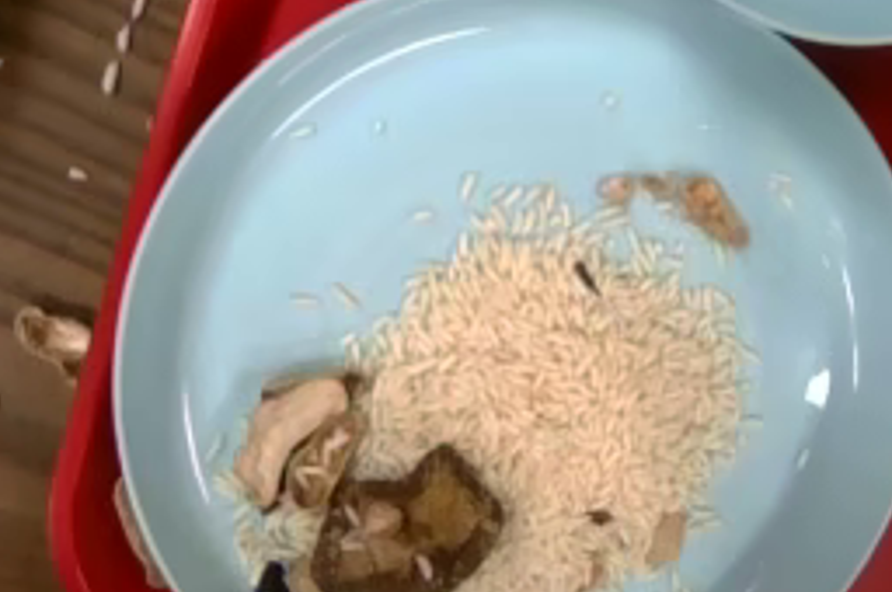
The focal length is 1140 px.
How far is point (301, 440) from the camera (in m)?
0.251
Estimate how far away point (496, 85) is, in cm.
24.9
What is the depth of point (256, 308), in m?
0.249
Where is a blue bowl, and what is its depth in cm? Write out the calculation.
Position in the image: (534, 71)
Edges: (174, 168), (866, 559)
Span in the image = √((866 - 174)² + (559 - 168)²) = 795 px
Real span ≈ 18.4 cm
Depth = focal length × real span / span in the image = 1140 × 18.4 / 795 = 26.4 cm
